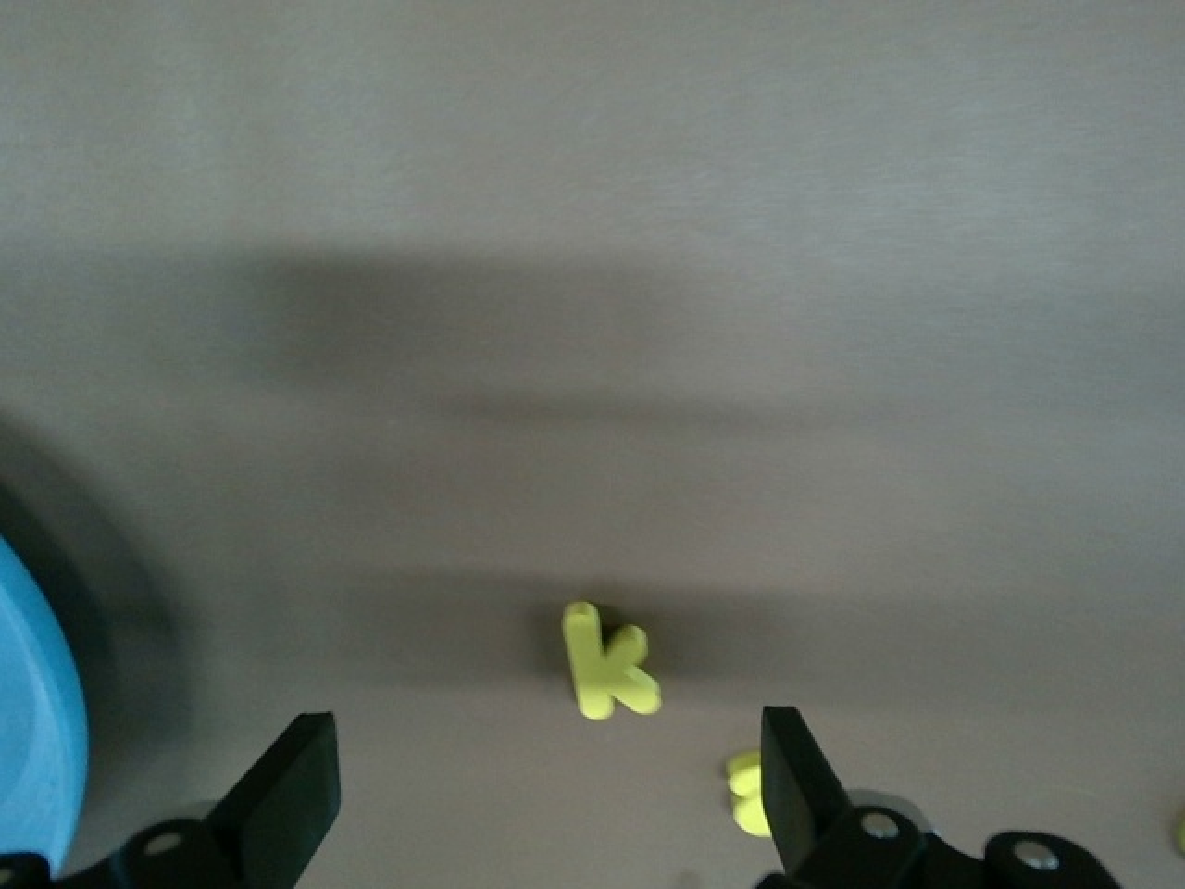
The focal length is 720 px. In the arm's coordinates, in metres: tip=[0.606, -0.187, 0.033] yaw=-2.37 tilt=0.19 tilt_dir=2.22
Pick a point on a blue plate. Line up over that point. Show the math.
Blue plate: pixel (43, 713)
Going straight down, the gripper lands at: (563, 643)
Gap right in the image ≈ -0.148 m
Gap up in the image ≈ -0.018 m
Image right, in the arm's axes = (cos(yaw), sin(yaw)) = (cos(-2.37), sin(-2.37)) = (-0.717, -0.697)
Image up, in the arm's axes = (-sin(yaw), cos(yaw)) = (0.697, -0.717)
Move = gap right × image right + gap up × image up = -0.148 × (-0.717, -0.697) + (-0.018) × (0.697, -0.717) = (0.094, 0.116) m
Target = tip + move = (0.606, -0.187) + (0.094, 0.116) = (0.700, -0.071) m
Length of the move = √(0.094² + 0.116²) = 0.149 m
Lined up before moving (within 0.02 m)? 0.149 ≥ 0.02, so no
